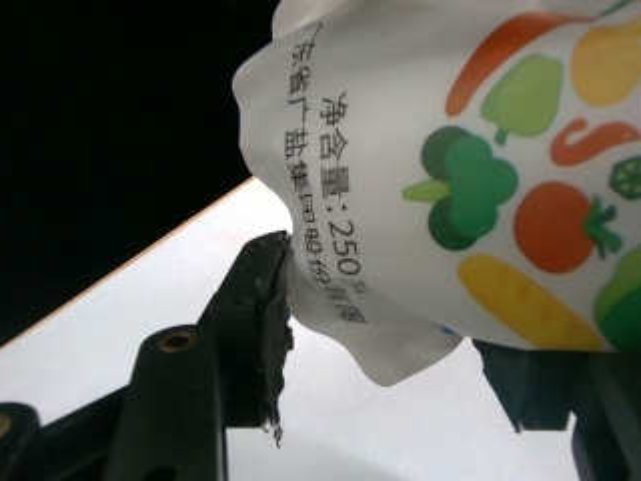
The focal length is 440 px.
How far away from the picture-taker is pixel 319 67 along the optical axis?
0.078 m

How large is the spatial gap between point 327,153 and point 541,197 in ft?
0.115

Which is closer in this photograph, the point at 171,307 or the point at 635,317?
the point at 635,317

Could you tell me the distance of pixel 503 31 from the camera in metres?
0.060

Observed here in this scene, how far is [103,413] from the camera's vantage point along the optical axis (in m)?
0.068

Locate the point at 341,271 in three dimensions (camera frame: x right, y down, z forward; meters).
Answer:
(0.004, 0.006, 0.083)

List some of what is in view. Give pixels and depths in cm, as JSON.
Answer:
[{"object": "pouch", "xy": [535, 189], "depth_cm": 5.9}]

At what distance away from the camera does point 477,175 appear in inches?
2.47

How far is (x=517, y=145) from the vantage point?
59 mm

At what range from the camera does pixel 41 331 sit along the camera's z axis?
35.8cm

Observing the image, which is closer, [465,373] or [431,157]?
[431,157]

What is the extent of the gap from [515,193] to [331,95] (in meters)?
0.035

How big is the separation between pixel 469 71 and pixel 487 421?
0.552 ft

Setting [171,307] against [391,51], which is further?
[171,307]

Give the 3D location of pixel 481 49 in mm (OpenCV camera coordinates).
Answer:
(23, -27, 61)

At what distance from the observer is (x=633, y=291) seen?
0.059 meters

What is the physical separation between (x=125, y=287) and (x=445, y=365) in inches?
11.13

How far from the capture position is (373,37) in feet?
0.237
